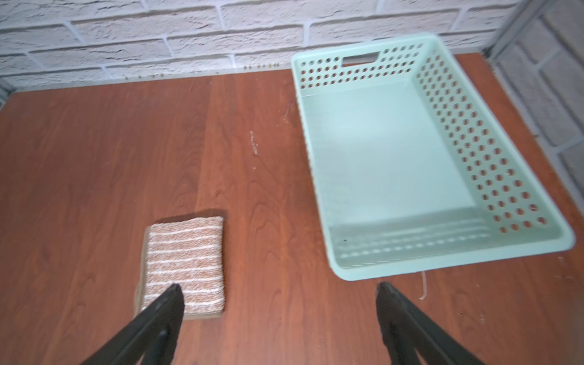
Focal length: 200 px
Query: Given the gripper's current pointing direction, how far ahead of the fingertips is the pale green perforated plastic basket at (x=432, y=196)?
Result: ~0.222 m
Query: Along the gripper's pointing direction, would the square dishcloth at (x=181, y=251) lie beyond a 0.12 m advance? (yes/no)
Result: yes
Query: In this picture, the pale green perforated plastic basket is left of the gripper or right?
Result: right
Query: How far do I need to slide sideways to line up with the square dishcloth?
Result: left 0.163 m
